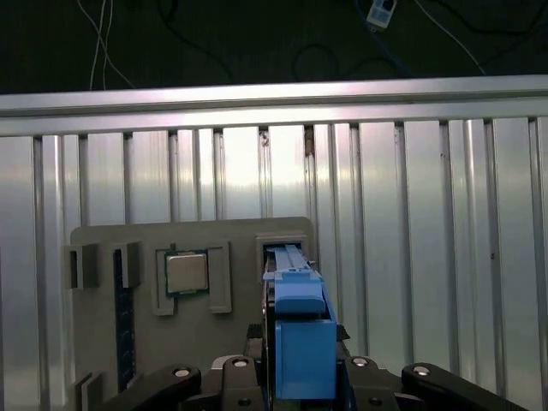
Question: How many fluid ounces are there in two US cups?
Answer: There are 16 US fluid ounces in two US cups.

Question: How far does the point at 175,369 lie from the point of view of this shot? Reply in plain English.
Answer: In camera coordinates, the point at 175,369 has a depth of 10.8 cm.

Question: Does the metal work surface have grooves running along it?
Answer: Yes, it does

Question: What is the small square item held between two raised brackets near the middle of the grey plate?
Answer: A computer processor chip

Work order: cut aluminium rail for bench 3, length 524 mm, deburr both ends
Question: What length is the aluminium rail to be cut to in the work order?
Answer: 524 mm

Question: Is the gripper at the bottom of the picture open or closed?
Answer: The gripper looks closed, with its fingers close together.

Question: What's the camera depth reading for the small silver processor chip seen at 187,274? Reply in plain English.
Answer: Relative to the camera, the small silver processor chip seen at 187,274 sits at a depth of 27.9 cm.

